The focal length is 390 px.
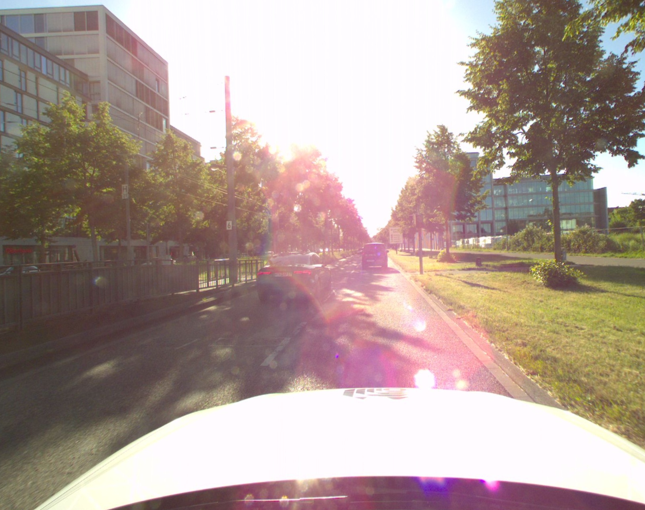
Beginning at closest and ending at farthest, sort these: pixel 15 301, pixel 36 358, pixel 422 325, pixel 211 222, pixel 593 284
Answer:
1. pixel 36 358
2. pixel 15 301
3. pixel 422 325
4. pixel 593 284
5. pixel 211 222

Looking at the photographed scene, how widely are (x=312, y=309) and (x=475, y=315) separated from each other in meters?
4.02

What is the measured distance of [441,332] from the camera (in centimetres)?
667

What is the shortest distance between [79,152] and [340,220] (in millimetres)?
35058

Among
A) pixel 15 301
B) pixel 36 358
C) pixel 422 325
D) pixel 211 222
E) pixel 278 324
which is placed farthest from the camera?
pixel 211 222

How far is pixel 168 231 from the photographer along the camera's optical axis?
179 feet

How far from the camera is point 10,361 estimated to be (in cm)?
560

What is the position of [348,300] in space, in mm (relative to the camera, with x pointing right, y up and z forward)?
(819, -1324, 11530)

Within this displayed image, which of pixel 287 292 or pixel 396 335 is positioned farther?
pixel 287 292

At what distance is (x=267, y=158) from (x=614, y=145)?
17165mm

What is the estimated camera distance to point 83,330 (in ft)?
24.0

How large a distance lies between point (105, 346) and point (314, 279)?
5134 mm

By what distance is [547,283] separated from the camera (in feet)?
38.4

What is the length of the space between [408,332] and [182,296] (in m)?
6.98

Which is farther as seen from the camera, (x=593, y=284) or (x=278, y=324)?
(x=593, y=284)

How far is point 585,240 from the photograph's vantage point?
28.1 metres

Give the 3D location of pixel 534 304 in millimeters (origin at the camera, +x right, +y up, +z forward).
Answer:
(5220, -1200, 8983)

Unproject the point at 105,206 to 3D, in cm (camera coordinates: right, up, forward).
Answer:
(-1374, 315, 2689)

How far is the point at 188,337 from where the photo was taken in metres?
7.32

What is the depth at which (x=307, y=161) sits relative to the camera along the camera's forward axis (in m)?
23.5

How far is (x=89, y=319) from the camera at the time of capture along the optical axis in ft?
24.6

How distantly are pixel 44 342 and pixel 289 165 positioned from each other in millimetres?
16481

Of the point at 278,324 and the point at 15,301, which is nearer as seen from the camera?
the point at 15,301
